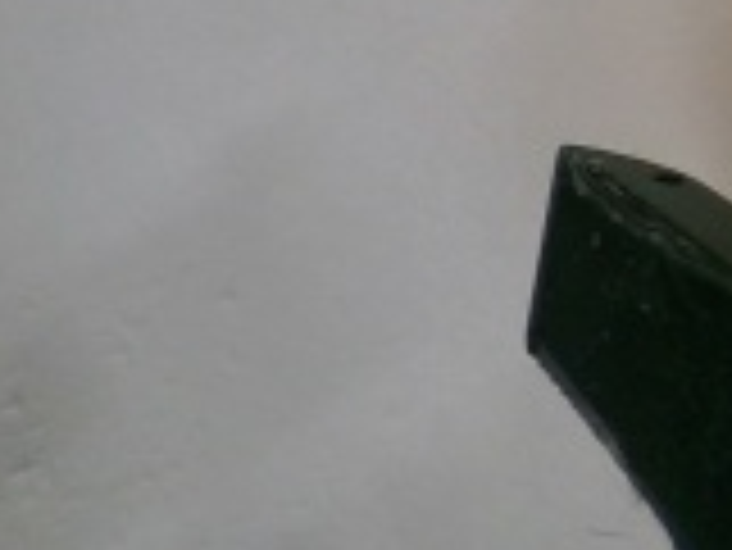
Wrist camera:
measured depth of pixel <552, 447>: 6.5 in
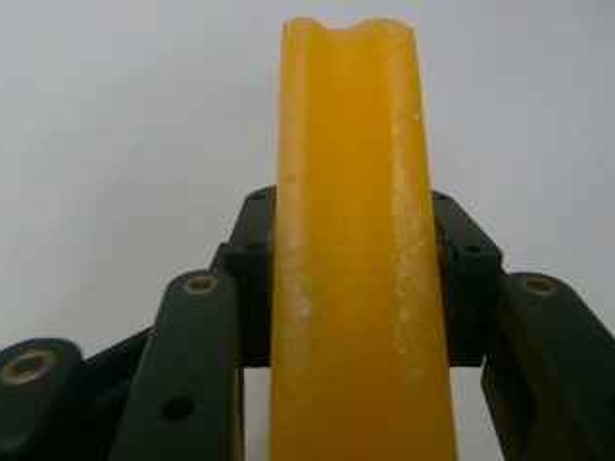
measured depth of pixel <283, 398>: 2.7 in
